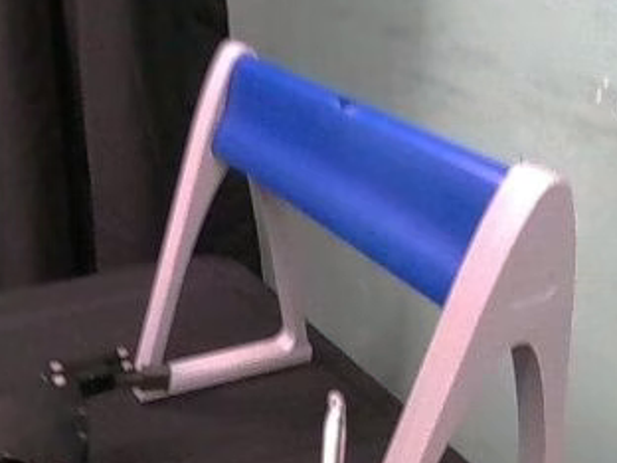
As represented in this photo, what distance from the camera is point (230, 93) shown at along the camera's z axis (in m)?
0.553

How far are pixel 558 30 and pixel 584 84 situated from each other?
5.9 cm

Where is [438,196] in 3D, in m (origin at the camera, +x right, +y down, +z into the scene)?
(0.060, -0.015, 0.385)

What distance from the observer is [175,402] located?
2.061 ft

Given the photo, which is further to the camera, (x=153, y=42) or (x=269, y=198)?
(x=153, y=42)

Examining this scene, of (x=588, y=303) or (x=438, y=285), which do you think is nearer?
(x=438, y=285)

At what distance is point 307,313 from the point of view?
132.2 cm

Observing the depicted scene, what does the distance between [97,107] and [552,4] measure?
0.518 meters

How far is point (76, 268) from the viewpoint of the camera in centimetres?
116.1

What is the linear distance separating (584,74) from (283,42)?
558 mm

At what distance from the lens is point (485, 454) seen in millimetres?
987

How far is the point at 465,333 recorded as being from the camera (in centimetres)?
35.5

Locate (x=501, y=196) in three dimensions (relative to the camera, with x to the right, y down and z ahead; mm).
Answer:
(81, -13, 350)

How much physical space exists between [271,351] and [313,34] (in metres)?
0.617

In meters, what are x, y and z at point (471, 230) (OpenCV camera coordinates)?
(0.072, 0.001, 0.367)

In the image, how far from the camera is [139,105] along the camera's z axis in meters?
0.982

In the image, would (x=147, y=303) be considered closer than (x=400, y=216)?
No

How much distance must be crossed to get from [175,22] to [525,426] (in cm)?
77.6

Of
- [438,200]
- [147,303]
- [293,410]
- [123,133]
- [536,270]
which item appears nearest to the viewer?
[536,270]

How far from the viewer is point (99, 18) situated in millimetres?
941

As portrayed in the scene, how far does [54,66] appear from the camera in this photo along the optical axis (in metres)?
1.044

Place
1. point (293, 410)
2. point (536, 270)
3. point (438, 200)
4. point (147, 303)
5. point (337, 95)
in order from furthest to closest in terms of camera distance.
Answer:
1. point (147, 303)
2. point (293, 410)
3. point (337, 95)
4. point (438, 200)
5. point (536, 270)

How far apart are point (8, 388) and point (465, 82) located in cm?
59.4
